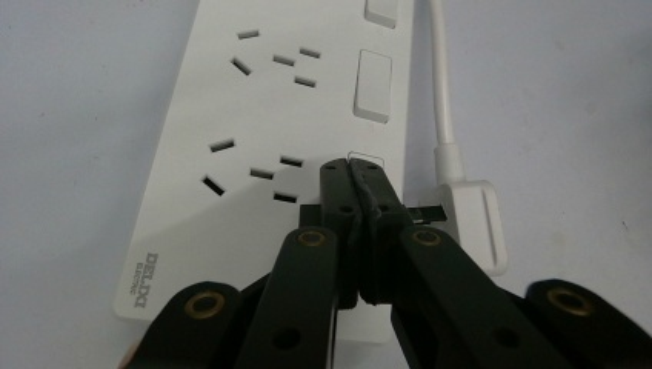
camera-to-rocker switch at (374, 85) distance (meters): 0.13
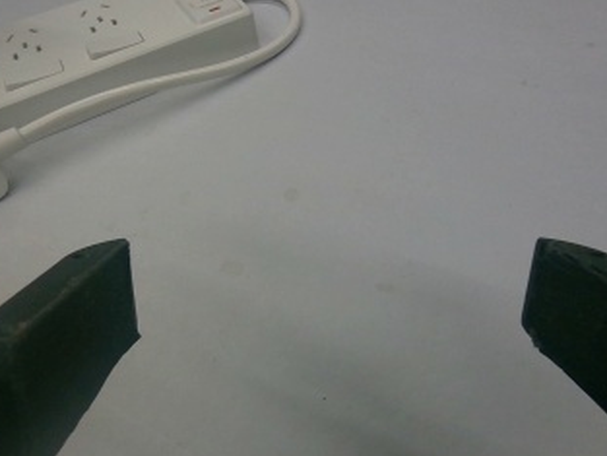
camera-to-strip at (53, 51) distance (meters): 0.22
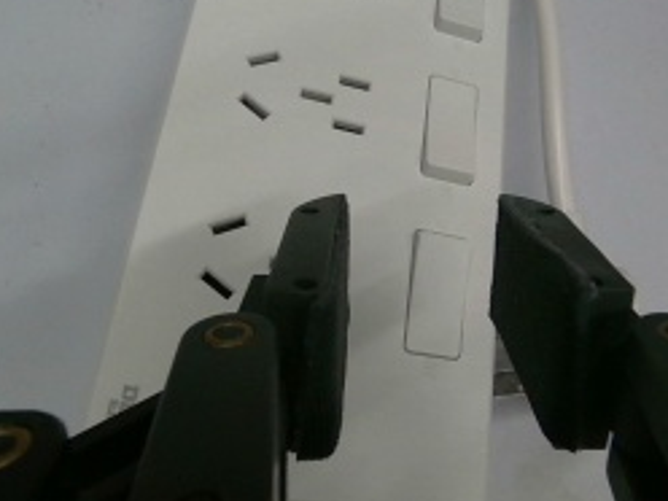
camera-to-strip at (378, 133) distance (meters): 0.15
